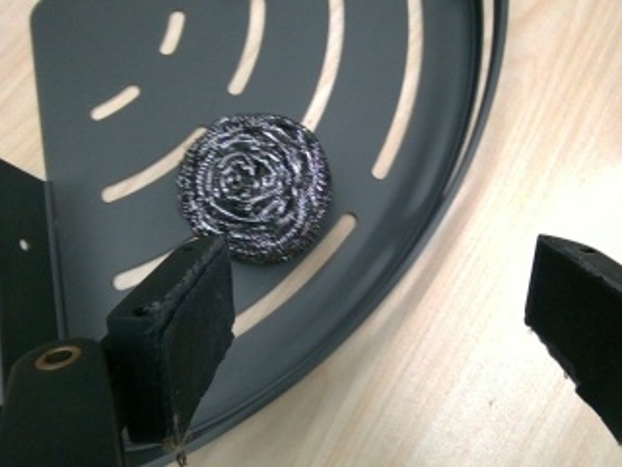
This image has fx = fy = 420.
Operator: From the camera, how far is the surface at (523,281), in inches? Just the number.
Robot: 7.2
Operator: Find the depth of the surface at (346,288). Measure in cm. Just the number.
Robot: 18.5
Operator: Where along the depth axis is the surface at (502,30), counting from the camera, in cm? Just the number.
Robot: 20.1
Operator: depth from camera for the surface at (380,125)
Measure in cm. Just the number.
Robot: 20.1
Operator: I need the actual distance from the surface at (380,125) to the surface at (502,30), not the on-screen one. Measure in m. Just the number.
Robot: 0.079
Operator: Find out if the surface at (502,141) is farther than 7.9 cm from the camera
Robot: yes
